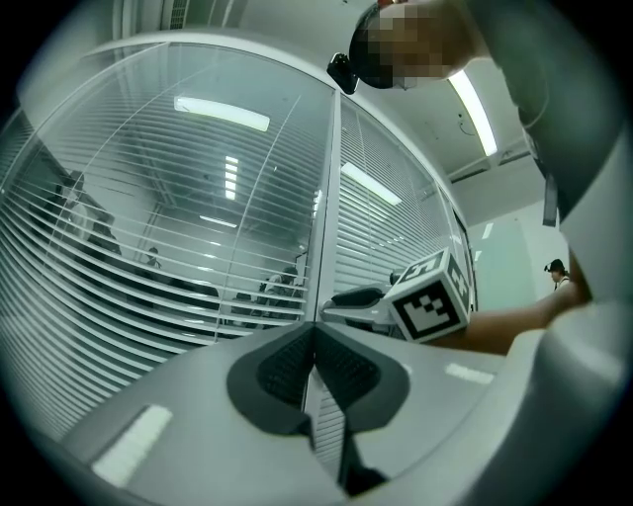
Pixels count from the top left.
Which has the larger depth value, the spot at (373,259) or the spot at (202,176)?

the spot at (373,259)

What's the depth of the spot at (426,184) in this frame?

968 mm

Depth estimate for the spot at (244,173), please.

289 mm

